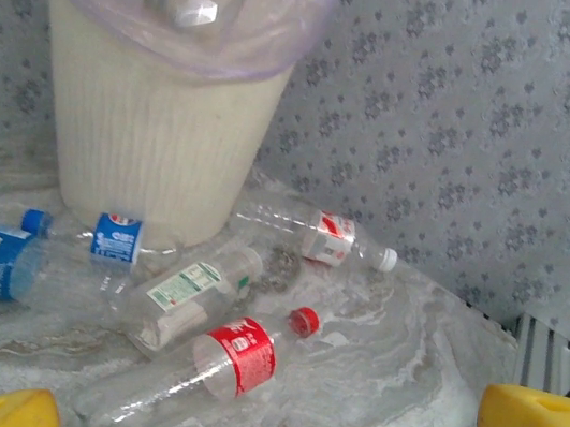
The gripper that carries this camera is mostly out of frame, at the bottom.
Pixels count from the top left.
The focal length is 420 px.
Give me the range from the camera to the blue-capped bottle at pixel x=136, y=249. ~41.9cm
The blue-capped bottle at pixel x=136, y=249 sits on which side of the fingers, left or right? Left
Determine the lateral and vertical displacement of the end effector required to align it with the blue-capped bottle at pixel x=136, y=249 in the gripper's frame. 12.7cm to the left; 10.6cm down
